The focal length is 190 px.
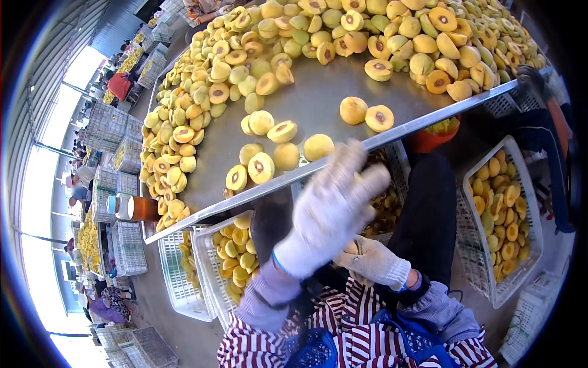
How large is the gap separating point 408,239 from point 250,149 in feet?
1.362

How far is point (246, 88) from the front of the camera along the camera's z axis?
1.677 ft

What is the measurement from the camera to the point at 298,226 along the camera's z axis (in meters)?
0.240

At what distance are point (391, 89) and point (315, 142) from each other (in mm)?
258

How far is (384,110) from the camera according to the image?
0.350 m

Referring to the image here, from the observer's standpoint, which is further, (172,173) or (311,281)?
(172,173)

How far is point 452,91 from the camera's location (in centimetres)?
28.3

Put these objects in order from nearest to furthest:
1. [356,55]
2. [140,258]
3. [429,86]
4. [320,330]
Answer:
1. [320,330]
2. [429,86]
3. [356,55]
4. [140,258]

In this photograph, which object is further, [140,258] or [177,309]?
[140,258]

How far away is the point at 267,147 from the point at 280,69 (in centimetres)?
22.3

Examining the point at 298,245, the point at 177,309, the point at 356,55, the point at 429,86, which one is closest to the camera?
the point at 298,245

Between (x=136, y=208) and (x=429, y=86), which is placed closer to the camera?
(x=429, y=86)

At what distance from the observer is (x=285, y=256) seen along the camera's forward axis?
0.235 metres

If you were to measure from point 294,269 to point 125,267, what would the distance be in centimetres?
187.9

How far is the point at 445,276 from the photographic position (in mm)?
257

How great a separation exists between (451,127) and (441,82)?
257mm

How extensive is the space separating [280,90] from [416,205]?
46.3cm

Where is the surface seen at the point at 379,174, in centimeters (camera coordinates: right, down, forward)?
(10.8, -0.9, 22.0)

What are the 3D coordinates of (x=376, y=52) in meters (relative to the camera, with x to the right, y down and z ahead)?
(0.227, -0.350, 0.389)

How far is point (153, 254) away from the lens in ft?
4.148

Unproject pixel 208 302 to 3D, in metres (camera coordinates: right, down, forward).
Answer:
(-0.366, 0.523, 0.630)

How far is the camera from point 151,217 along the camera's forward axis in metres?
0.621

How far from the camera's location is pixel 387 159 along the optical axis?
2.189 ft
